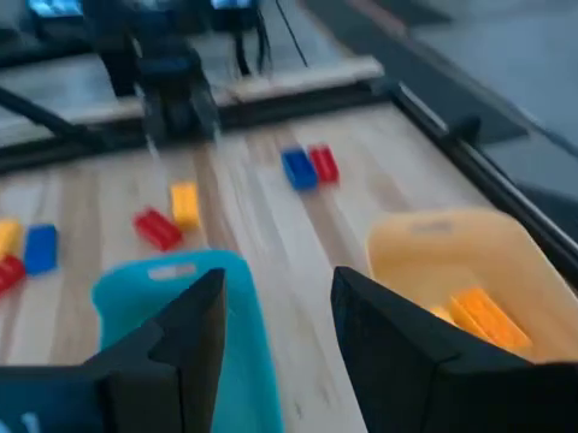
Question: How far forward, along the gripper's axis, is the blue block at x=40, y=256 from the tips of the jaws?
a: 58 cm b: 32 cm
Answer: b

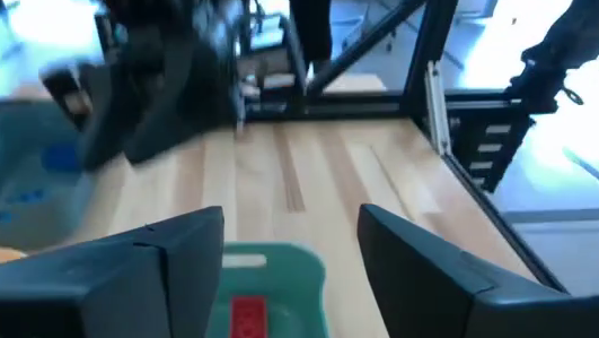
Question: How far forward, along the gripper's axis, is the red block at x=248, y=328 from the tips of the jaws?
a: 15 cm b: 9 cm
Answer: a

